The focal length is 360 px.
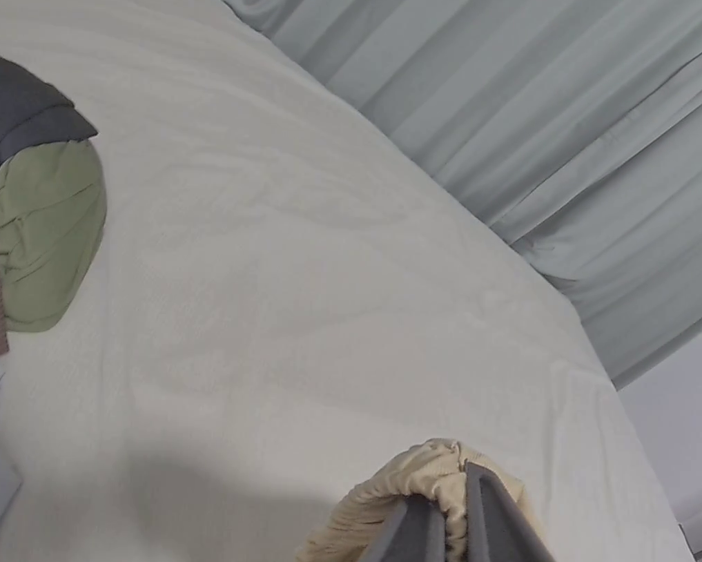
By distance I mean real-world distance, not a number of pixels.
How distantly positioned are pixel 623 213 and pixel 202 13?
4.891ft

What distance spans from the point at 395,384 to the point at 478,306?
0.354 m

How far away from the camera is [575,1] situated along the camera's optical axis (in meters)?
0.747

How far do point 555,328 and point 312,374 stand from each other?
88.9cm

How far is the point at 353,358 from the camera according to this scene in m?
0.365

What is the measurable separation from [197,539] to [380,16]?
114.4 centimetres

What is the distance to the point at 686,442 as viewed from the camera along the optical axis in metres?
1.174

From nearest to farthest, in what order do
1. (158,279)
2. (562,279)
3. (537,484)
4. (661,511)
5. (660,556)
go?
(158,279), (537,484), (660,556), (661,511), (562,279)

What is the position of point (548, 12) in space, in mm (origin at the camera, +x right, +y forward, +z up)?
(525, 787, 802)

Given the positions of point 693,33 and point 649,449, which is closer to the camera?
point 693,33

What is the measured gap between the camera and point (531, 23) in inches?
32.21

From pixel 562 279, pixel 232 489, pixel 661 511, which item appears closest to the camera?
pixel 232 489

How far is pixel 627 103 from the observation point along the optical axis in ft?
2.924

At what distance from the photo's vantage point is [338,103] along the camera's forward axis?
0.976 metres

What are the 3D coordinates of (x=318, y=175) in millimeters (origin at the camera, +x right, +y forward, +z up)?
(-56, 583, 170)

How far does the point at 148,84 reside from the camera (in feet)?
1.408

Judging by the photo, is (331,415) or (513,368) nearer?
(331,415)

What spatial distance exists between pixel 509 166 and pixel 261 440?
1186mm

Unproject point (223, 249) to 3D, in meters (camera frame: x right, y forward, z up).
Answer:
(-0.125, 0.352, 0.030)

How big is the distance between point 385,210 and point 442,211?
0.333 meters

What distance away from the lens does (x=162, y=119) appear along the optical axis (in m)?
0.410

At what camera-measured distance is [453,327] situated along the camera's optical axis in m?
0.542

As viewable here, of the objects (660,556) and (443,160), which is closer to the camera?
(660,556)
